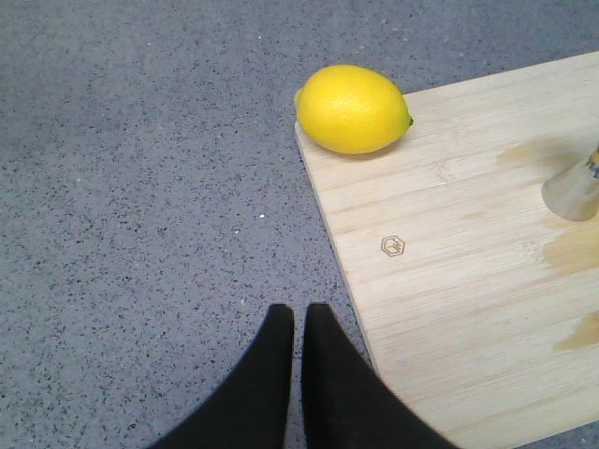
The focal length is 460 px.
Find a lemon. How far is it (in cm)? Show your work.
Pixel: (352, 111)
Edges: (303, 129), (397, 88)
Apparent span = sqrt((397 - 303)^2 + (129 - 88)^2) = 103 px
Real span ≈ 7.5 cm
Depth = focal length * real span / apparent span = 460 * 7.5 / 103 = 33.5 cm
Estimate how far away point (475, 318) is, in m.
0.305
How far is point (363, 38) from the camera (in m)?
0.474
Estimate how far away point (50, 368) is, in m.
0.316
